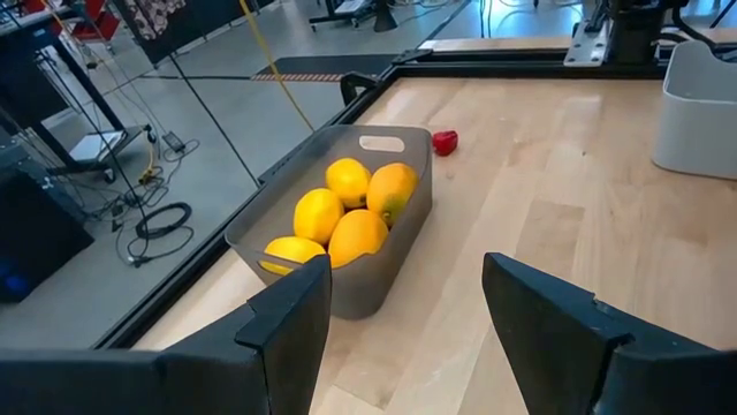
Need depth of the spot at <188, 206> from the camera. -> About 2.16 m.
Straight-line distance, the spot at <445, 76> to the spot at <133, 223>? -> About 2.19 m.
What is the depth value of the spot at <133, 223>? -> About 2.18 m.
